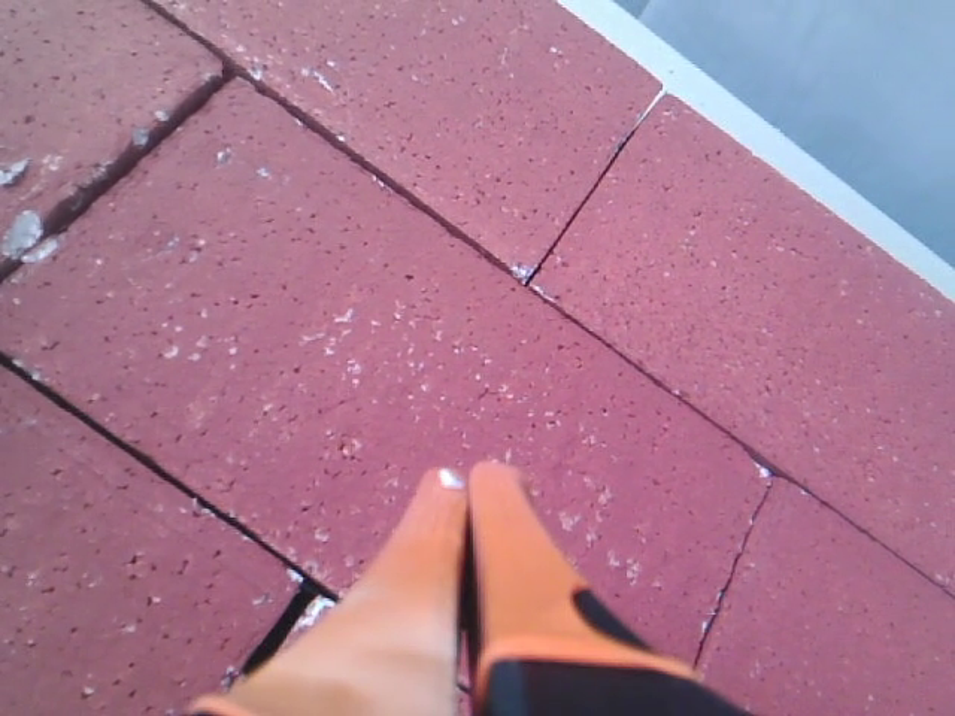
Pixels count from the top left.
What left-right shift would put the TCP in line with the paved brick at column 249, row 309?
Answer: 6.8 centimeters to the left
What forward distance along the gripper's axis separates the fingertips from the paved brick at column 249, row 309?
Answer: 11.5 centimeters
